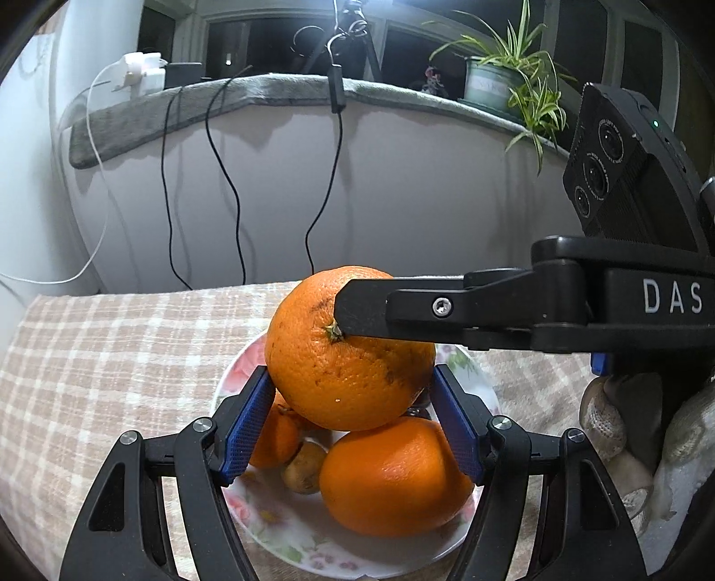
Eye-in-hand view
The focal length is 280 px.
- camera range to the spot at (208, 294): 0.23 m.
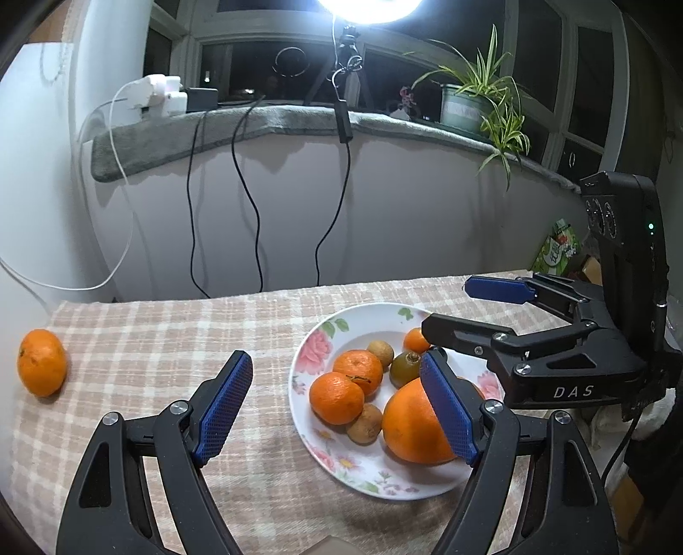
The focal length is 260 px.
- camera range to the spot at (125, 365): 0.18 m.
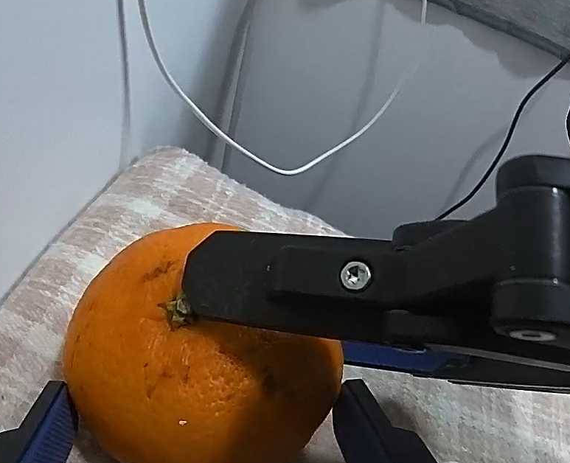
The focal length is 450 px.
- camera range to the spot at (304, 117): 0.38 m.
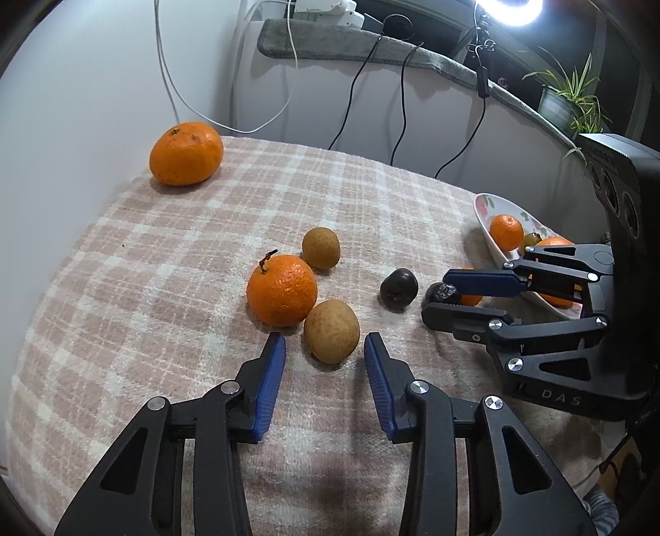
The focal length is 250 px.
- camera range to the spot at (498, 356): 0.09 m.
